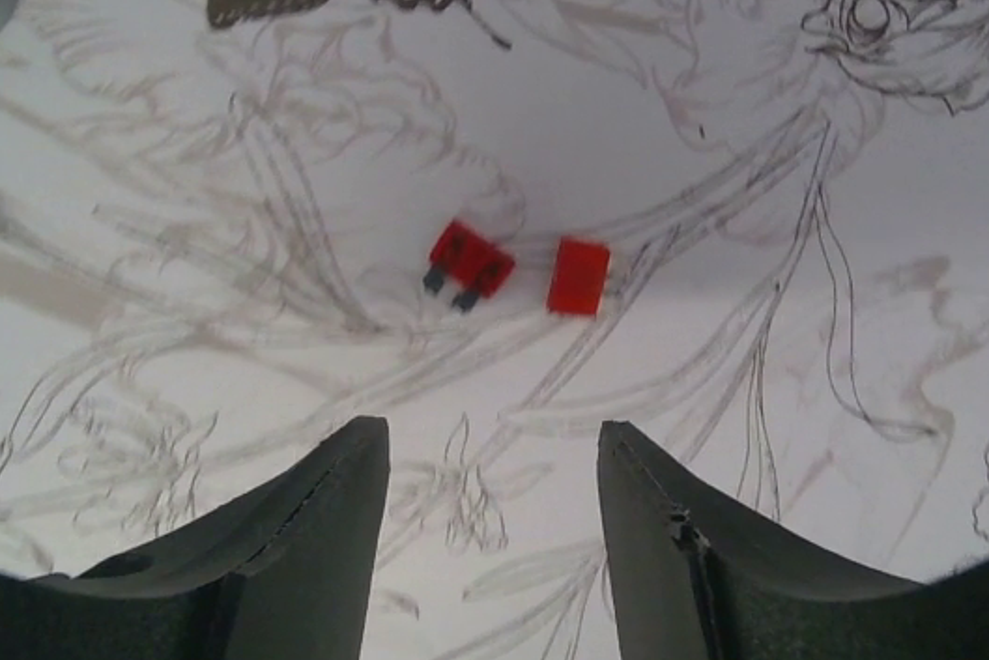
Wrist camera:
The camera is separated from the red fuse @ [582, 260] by 7.1 inches.
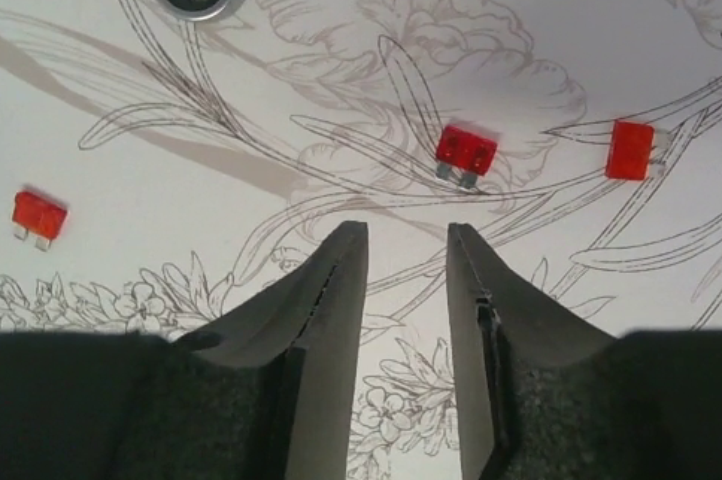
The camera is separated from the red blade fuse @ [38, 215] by 8.6 inches.
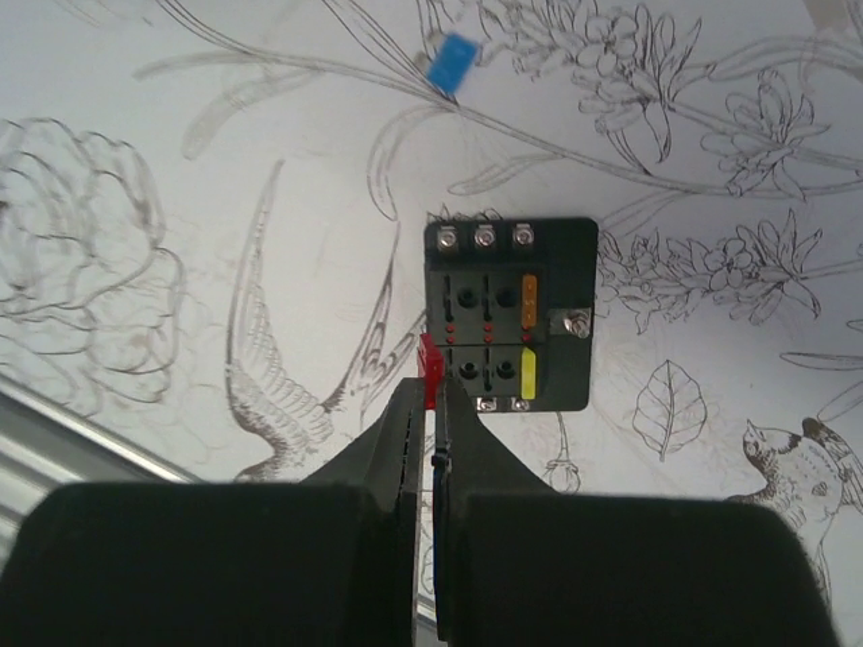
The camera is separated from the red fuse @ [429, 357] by 5.5 inches.
